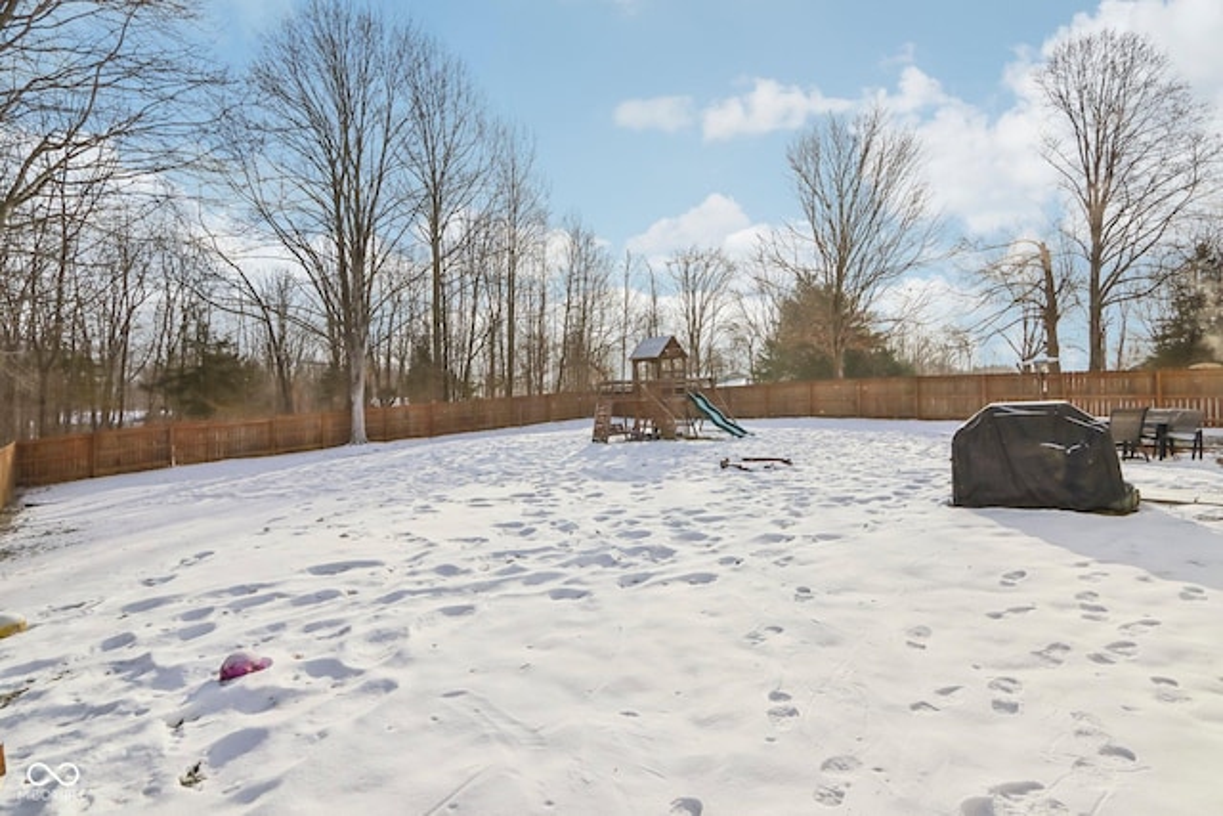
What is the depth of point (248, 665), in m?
2.770
